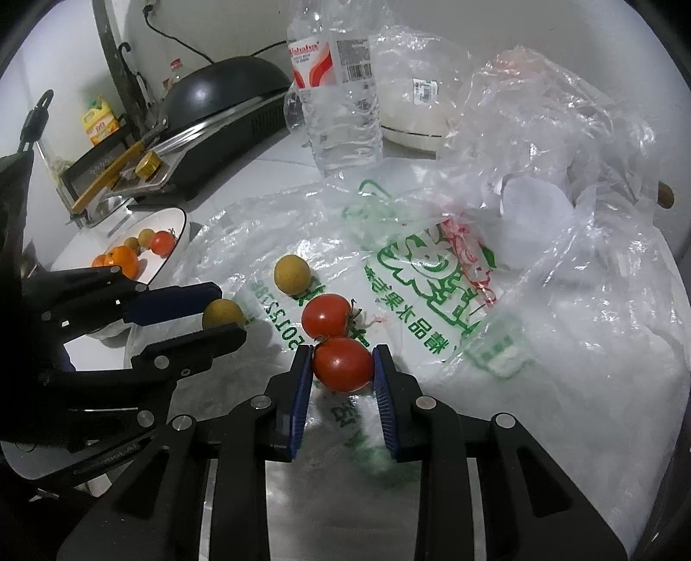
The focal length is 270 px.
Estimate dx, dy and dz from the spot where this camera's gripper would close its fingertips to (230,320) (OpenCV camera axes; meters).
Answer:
(-0.061, -0.016, 0.003)

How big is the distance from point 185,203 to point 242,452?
15.03 inches

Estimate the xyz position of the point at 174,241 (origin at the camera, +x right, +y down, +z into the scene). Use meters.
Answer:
(-0.175, -0.042, 0.237)

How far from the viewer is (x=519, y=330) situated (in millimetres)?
123

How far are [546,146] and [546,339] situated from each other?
10.8 cm

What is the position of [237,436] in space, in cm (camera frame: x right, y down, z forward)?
(-2.9, 4.3, 6.1)

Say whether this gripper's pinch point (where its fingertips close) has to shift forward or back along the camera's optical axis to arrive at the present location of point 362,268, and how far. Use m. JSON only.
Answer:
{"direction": "forward", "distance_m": 0.053}

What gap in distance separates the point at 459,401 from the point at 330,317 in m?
0.08

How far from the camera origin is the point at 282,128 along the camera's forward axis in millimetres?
471

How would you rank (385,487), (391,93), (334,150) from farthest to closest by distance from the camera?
(391,93) → (334,150) → (385,487)

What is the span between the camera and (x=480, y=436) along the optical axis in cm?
6.3

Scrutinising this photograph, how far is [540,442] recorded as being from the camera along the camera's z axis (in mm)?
84

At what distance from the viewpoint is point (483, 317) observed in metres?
0.14

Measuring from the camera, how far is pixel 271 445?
0.210ft

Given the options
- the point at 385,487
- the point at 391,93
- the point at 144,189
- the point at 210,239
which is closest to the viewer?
the point at 385,487

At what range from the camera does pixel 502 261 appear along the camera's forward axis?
0.420ft

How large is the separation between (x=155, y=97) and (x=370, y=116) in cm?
106.6

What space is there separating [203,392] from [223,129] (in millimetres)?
344

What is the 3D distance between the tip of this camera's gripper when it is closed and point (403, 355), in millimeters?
34

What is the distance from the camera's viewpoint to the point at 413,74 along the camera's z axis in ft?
0.74

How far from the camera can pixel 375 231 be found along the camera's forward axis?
0.595 ft

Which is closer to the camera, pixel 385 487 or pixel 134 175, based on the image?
pixel 385 487

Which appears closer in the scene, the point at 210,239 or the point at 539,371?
the point at 539,371

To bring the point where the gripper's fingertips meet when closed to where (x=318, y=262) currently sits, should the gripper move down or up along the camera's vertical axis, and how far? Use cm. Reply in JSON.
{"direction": "up", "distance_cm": 5.0}

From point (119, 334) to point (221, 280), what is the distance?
13.9 cm

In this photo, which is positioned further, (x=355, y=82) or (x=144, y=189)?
(x=144, y=189)

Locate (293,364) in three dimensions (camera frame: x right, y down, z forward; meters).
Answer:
(-0.019, 0.033, 0.102)
